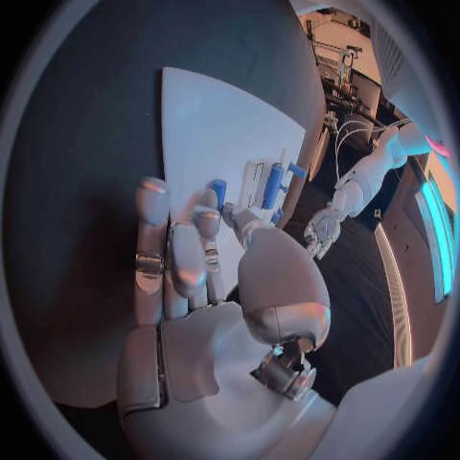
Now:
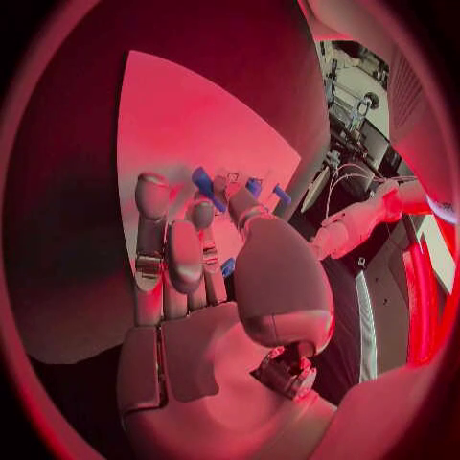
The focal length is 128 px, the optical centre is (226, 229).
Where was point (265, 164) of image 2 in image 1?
[279, 146]
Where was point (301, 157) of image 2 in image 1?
[305, 129]
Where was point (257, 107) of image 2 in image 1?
[267, 97]
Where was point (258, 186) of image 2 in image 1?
[280, 169]
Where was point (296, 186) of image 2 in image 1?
[305, 157]
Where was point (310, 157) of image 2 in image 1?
[312, 126]
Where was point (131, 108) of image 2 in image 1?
[168, 124]
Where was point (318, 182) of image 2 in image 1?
[321, 146]
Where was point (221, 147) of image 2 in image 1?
[246, 142]
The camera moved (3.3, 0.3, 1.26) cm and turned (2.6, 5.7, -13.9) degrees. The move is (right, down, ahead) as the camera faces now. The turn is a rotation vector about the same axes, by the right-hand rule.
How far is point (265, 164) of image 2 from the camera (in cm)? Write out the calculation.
In image 1: (279, 146)
Lens distortion: too large to triangulate
Depth by eye ≈ 20.8 cm
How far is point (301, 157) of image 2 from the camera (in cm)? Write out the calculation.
In image 1: (305, 129)
Lens distortion: too large to triangulate
Depth by eye ≈ 30.4 cm
